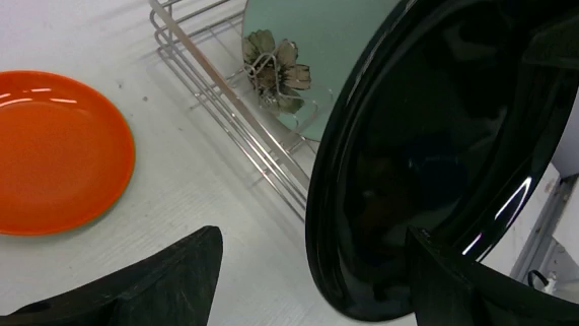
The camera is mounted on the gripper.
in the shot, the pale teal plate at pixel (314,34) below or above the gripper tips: Above.
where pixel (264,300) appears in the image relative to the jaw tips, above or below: Below.
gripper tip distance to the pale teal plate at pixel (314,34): 0.318 m.
